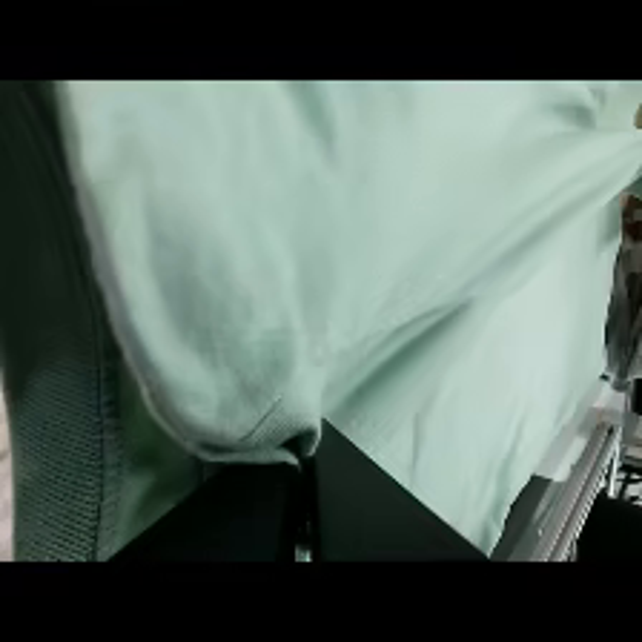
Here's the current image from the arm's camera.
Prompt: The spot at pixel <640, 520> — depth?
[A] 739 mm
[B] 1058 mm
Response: [A] 739 mm

